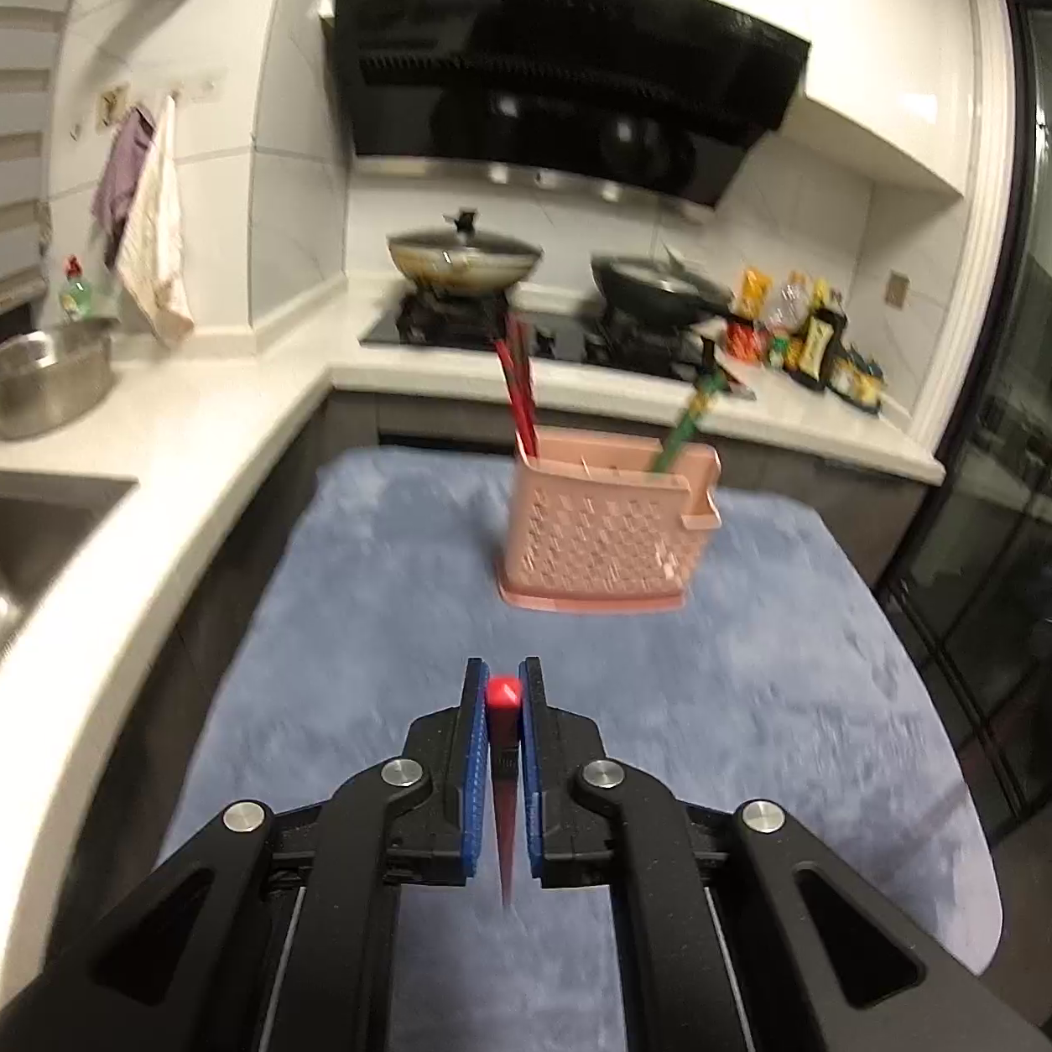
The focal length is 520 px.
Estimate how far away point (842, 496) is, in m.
0.930
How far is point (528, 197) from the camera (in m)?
1.076
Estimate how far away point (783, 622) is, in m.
0.489
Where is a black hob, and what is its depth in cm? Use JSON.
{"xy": [466, 331], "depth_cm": 93.1}
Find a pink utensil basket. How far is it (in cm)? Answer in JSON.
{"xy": [601, 536], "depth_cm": 42.2}
